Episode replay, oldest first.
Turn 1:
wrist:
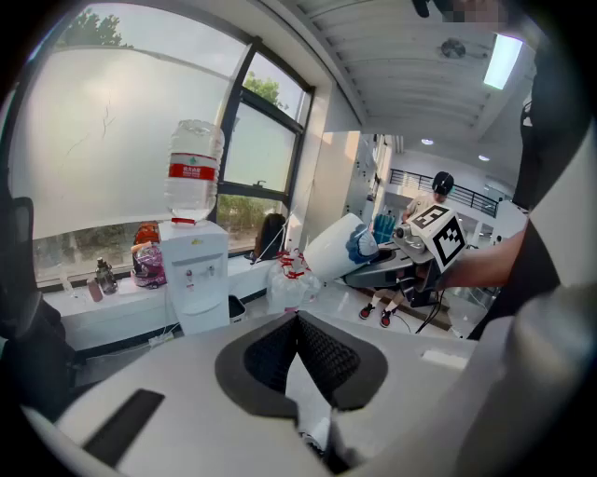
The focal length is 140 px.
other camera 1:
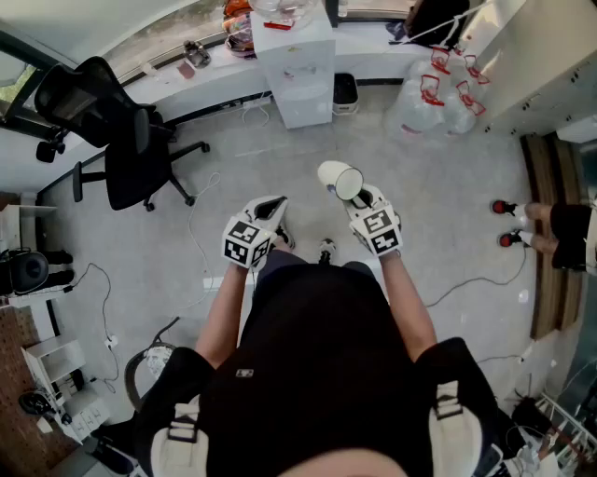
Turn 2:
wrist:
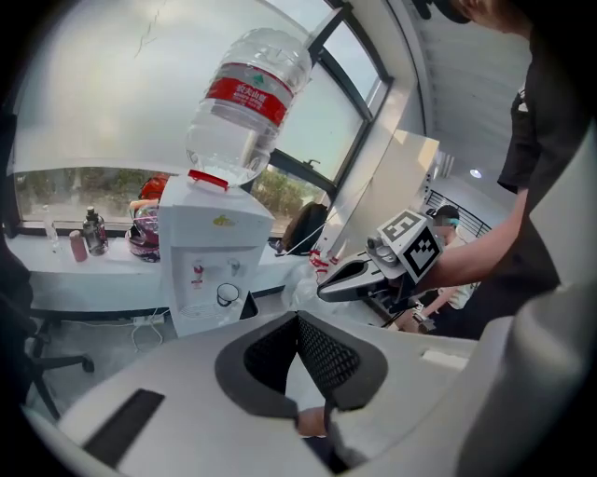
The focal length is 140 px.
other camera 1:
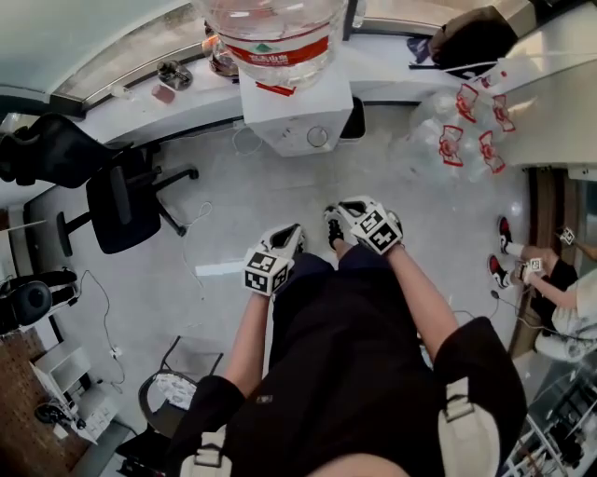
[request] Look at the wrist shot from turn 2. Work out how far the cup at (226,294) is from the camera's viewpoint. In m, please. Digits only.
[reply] 0.50
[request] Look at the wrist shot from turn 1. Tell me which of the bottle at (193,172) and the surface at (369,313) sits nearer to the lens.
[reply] bottle at (193,172)
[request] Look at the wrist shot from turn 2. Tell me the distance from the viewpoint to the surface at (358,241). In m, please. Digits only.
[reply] 1.26
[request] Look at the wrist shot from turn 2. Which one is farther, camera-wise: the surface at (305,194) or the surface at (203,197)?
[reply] surface at (305,194)
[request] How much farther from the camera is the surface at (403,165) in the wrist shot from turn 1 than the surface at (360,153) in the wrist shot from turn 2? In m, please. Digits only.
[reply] 4.41
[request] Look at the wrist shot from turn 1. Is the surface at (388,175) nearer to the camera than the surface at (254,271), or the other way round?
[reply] surface at (254,271)
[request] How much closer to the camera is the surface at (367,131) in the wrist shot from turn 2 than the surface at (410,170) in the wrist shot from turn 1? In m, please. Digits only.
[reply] 4.33
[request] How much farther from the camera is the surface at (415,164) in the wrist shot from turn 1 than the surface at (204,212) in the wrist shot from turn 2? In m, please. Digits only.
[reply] 5.00
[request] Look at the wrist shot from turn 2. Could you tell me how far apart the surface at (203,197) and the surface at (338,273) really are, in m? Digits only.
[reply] 0.35
